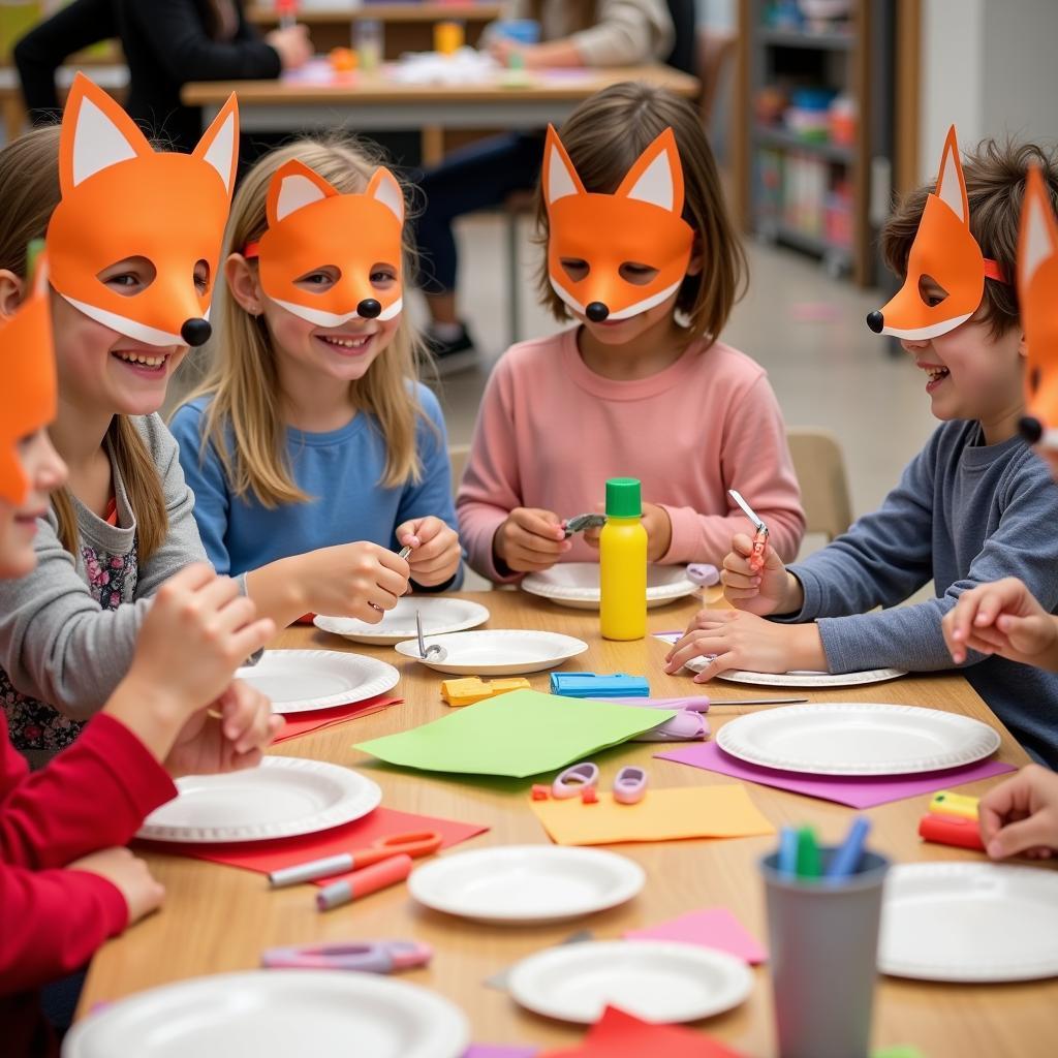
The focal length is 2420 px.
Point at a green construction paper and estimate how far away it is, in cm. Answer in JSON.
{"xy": [515, 736], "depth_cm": 191.9}
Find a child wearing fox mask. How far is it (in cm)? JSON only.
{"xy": [629, 358], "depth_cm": 272.5}
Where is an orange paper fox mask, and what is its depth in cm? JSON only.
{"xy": [138, 218], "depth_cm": 199.5}
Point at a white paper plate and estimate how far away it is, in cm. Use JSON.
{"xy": [858, 740], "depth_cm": 191.4}
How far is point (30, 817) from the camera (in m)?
1.663
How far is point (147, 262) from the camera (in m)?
2.023
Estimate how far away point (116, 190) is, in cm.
198.3
